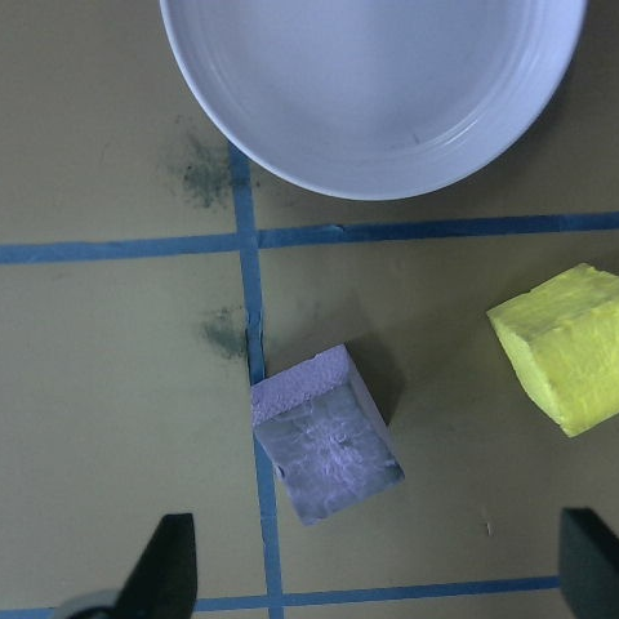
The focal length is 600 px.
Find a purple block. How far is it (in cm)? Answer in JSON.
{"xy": [325, 433], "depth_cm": 29.5}
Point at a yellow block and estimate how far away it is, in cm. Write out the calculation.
Location: (583, 347)
Endpoints: (551, 278), (617, 413)
Size in the image = √((617 - 551)² + (413 - 278)²) = 150 px
Actual size ≈ 7.9 cm
Depth = focal length · actual size / size in the image = 600 · 7.9 / 150 = 31.6 cm
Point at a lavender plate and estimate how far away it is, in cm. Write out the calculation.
Location: (374, 92)
Endpoints: (197, 100), (548, 100)
Size in the image = 548 - 197 = 351 px
Actual size ≈ 16.8 cm
Depth = focal length · actual size / size in the image = 600 · 16.8 / 351 = 28.7 cm
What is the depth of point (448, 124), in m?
0.310
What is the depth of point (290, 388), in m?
0.316
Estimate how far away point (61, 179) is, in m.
0.315
